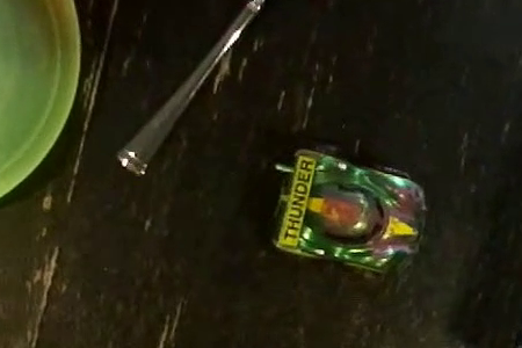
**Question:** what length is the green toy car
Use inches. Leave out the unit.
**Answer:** 3.1

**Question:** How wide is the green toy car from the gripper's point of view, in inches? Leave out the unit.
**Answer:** 2.0

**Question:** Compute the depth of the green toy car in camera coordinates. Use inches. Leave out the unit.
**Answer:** 17.0

